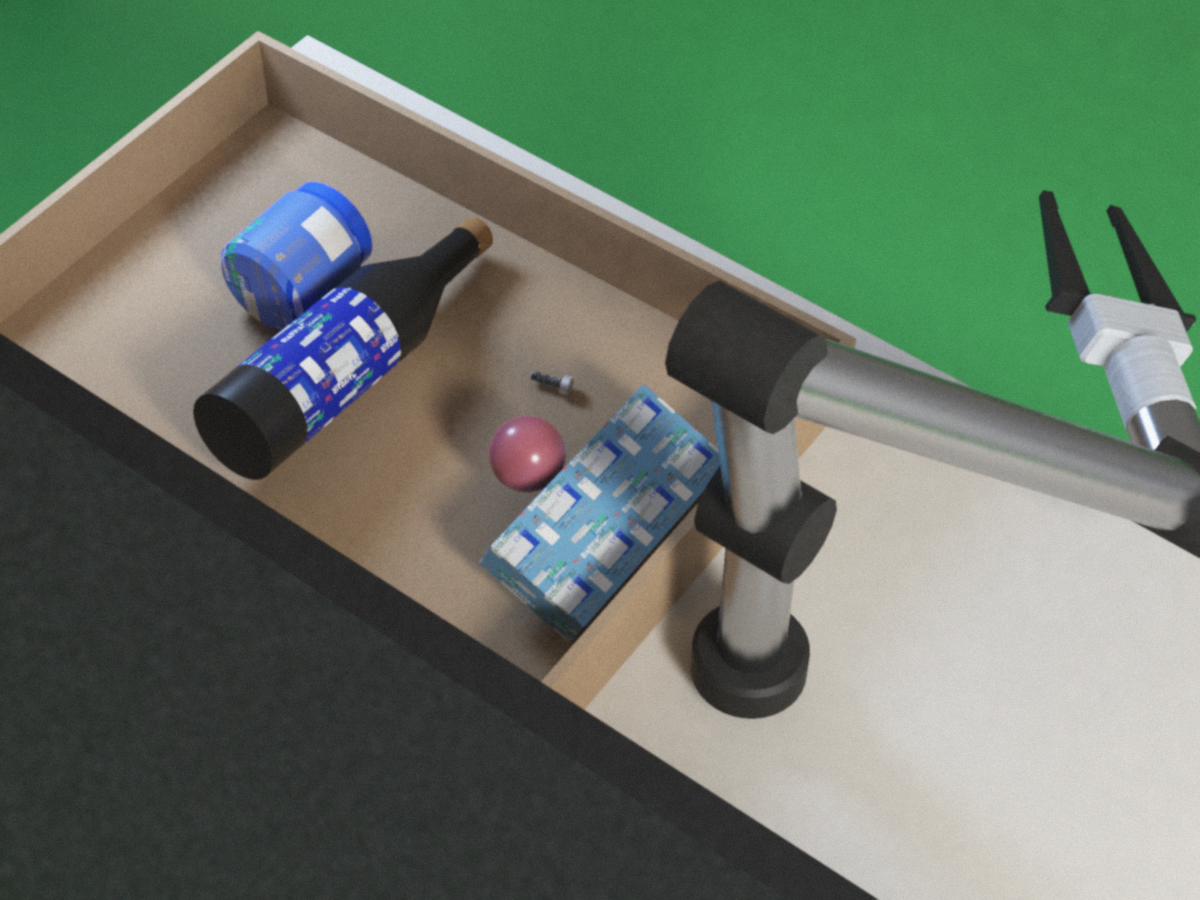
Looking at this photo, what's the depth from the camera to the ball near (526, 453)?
approx. 1.56 metres
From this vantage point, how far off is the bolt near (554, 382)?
approx. 1.68 metres
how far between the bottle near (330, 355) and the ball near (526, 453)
approx. 0.17 metres
